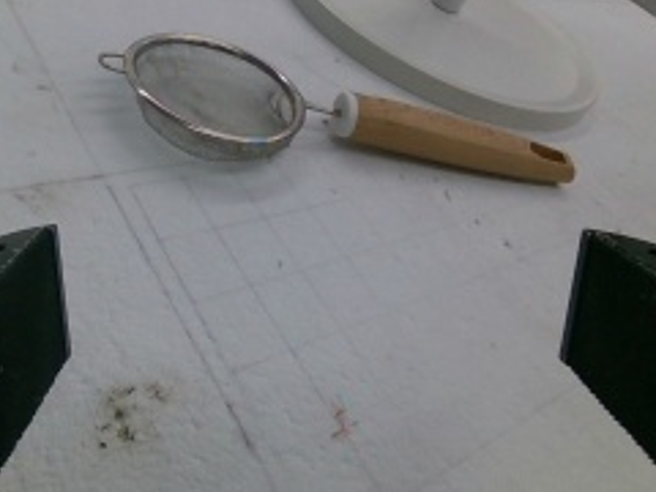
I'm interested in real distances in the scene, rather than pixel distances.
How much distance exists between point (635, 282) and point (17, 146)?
0.173 meters

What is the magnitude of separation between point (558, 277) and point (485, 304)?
1.84 inches

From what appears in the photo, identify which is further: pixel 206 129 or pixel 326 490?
pixel 206 129

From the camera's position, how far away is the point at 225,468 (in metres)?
0.141

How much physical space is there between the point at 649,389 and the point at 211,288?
0.385ft

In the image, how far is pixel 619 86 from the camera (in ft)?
1.413

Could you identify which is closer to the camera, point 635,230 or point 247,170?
point 247,170

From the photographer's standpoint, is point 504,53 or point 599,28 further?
point 599,28

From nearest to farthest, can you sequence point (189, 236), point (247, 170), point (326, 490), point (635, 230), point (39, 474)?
point (39, 474), point (326, 490), point (189, 236), point (247, 170), point (635, 230)

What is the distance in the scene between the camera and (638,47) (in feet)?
1.689

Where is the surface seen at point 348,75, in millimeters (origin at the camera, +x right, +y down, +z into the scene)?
(9, -85, 294)

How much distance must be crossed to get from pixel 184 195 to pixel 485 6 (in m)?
0.293

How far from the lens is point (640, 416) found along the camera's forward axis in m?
0.090

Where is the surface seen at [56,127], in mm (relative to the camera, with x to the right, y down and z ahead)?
(-93, -41, 192)

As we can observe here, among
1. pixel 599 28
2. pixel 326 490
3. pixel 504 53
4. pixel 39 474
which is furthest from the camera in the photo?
pixel 599 28

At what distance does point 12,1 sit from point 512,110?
24.2 cm

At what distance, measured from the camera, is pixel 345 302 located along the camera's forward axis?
193mm

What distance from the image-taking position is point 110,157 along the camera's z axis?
193 mm

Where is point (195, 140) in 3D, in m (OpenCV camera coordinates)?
(-0.045, -0.036, 0.198)

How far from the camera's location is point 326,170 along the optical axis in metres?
0.236

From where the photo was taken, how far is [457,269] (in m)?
0.226

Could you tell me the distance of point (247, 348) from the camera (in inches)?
6.53

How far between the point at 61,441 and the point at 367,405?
3.23 inches
